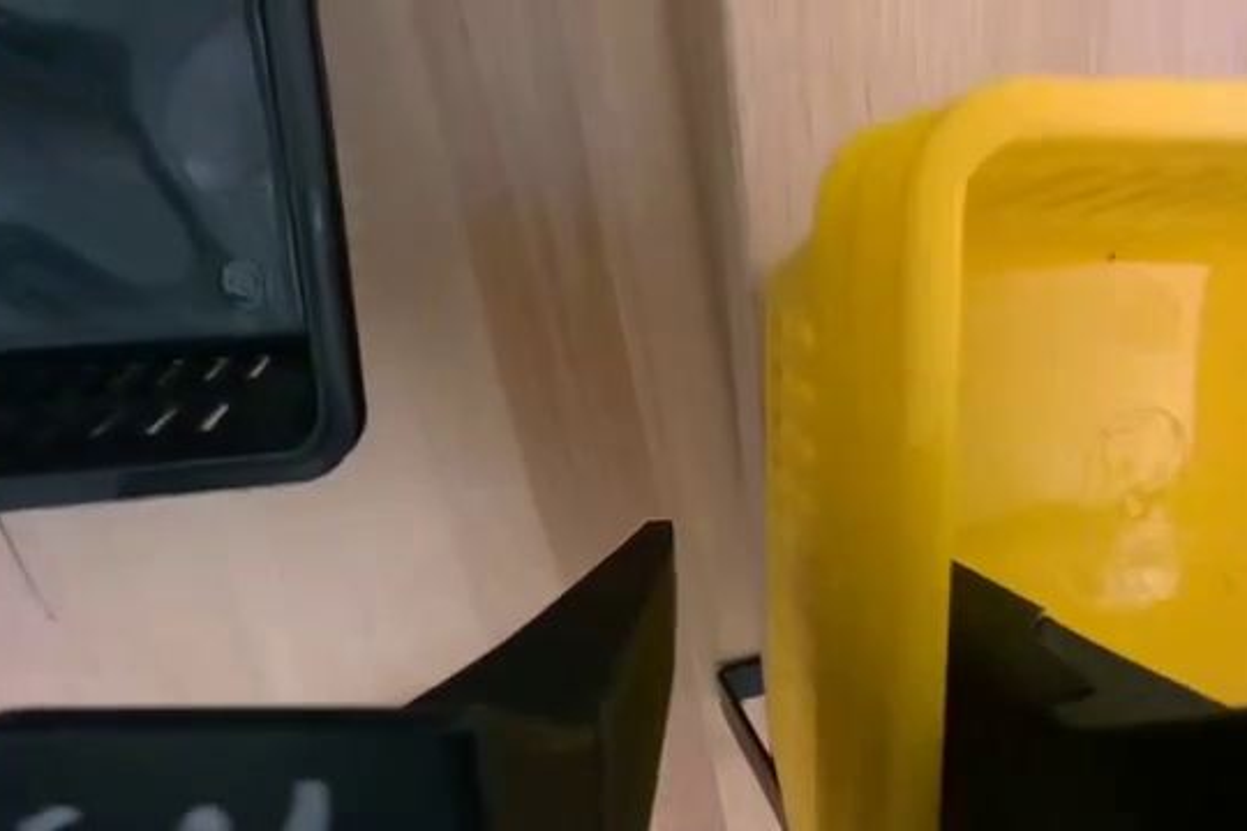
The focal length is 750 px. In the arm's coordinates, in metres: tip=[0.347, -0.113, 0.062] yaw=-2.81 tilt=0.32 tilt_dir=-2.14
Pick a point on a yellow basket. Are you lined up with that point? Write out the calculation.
Yellow basket: pixel (1107, 356)
Spot straight below the gripper: (778, 546)
Gap right in the picture ≈ 0.067 m
Gap up in the picture ≈ 0.026 m
Picture right, in the arm's axes = (cos(yaw), sin(yaw)) = (cos(-2.81), sin(-2.81)) = (-0.946, -0.326)
Picture up, in the arm's axes = (-sin(yaw), cos(yaw)) = (0.326, -0.946)
Move = gap right × picture right + gap up × picture up = 0.067 × (-0.946, -0.326) + 0.026 × (0.326, -0.946) = (-0.055, -0.046) m
Target = tip + move = (0.347, -0.113) + (-0.055, -0.046) = (0.292, -0.159) m
Length of the move = √((-0.055)² + (-0.046)²) = 0.072 m
Lined up (within 0.02 m)? 0.072 ≥ 0.02, so no
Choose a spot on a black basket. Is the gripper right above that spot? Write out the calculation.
Black basket: pixel (167, 356)
Spot straight below the gripper: (778, 546)
Gap right in the picture ≈ -0.101 m
Gap up in the picture ≈ 0.024 m
Picture right, in the arm's axes = (cos(yaw), sin(yaw)) = (cos(-2.81), sin(-2.81)) = (-0.946, -0.326)
Picture up, in the arm's axes = (-sin(yaw), cos(yaw)) = (0.326, -0.946)
Move = gap right × picture right + gap up × picture up = -0.101 × (-0.946, -0.326) + 0.024 × (0.326, -0.946) = (0.103, 0.010) m
Target = tip + move = (0.347, -0.113) + (0.103, 0.010) = (0.450, -0.103) m
Length of the move = √(0.103² + 0.010²) = 0.103 m
Lined up (within 0.02 m)? 0.103 ≥ 0.02, so no
